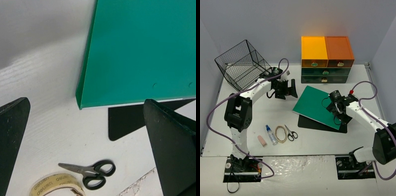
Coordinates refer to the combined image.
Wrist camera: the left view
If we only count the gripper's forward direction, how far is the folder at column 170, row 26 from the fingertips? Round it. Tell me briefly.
5 in more.
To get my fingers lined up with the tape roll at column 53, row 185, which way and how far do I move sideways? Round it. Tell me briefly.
For the tape roll at column 53, row 185: 2 in left.
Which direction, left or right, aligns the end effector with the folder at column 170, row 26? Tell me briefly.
My answer: right.
